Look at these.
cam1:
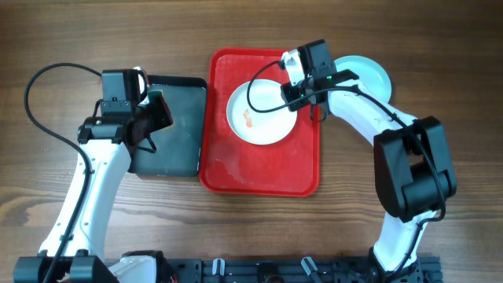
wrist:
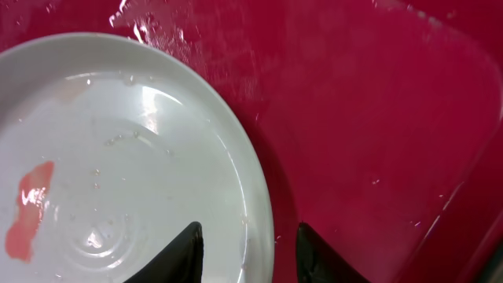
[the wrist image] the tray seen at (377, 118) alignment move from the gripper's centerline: right by 6.2cm, up by 3.0cm
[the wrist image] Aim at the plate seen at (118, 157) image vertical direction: up
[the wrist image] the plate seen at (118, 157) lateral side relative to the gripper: left
